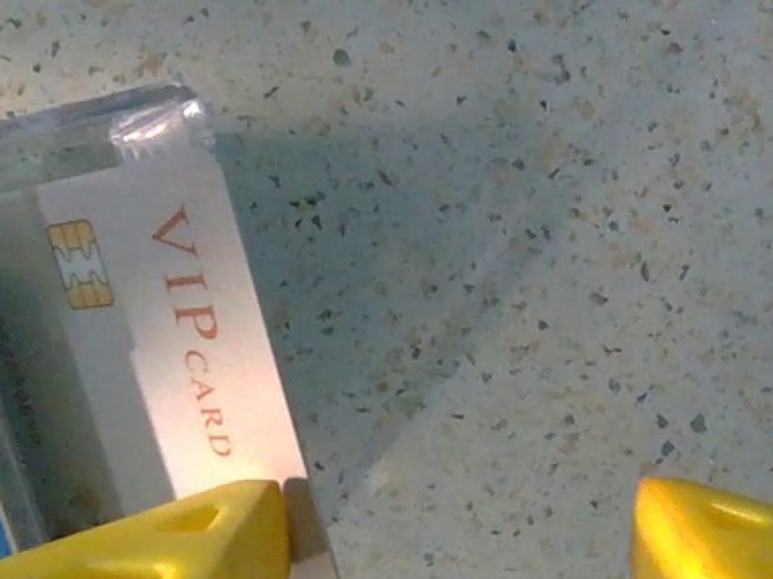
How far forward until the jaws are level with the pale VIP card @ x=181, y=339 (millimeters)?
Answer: I'd say 8 mm.
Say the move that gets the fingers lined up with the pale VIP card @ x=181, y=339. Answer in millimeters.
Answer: You'd go 32 mm left and 20 mm up.
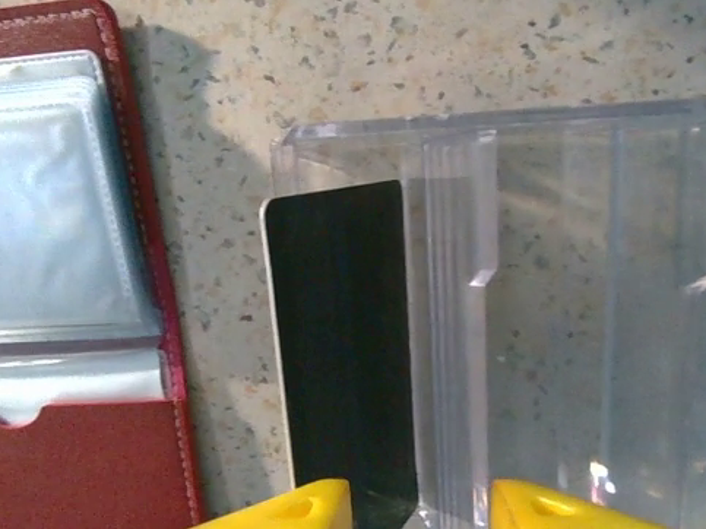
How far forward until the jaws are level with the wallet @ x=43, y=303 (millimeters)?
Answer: I'd say 60 mm.
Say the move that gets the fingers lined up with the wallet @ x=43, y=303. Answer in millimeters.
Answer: You'd go 95 mm left and 7 mm up.
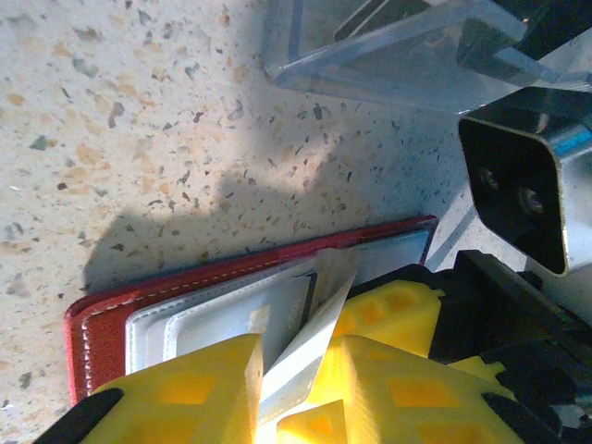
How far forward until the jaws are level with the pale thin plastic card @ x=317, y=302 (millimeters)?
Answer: I'd say 35 mm.
